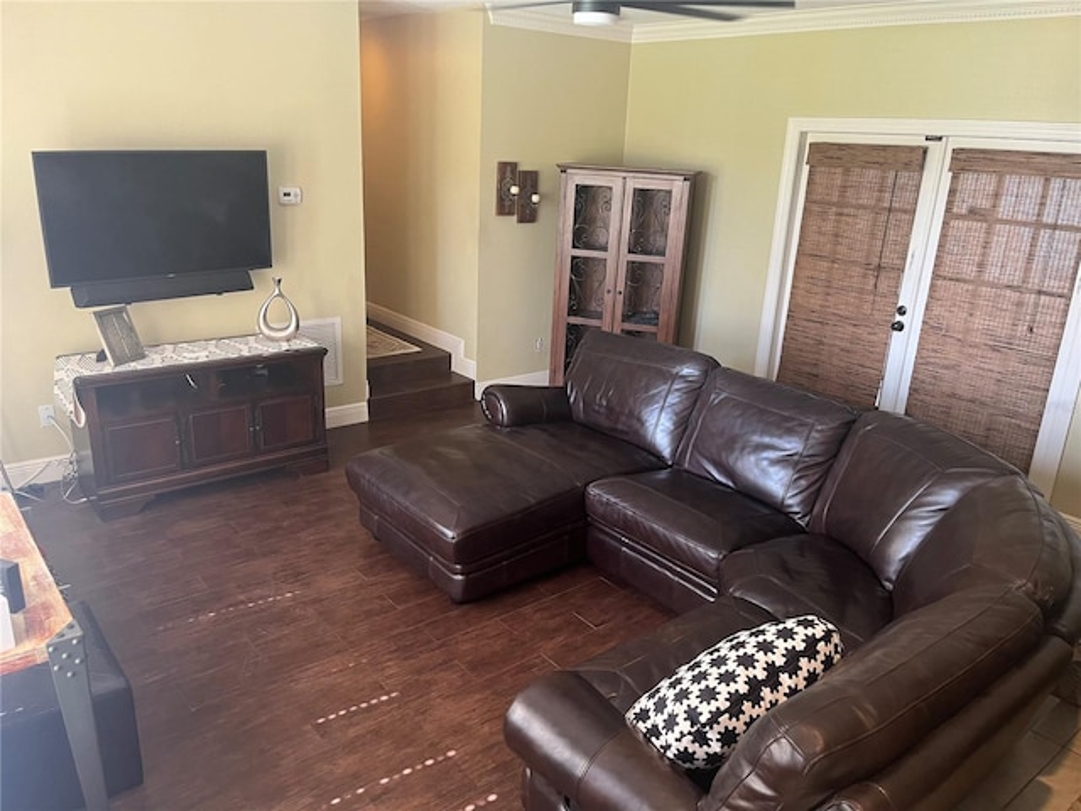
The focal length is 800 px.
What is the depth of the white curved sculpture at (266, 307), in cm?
443.0
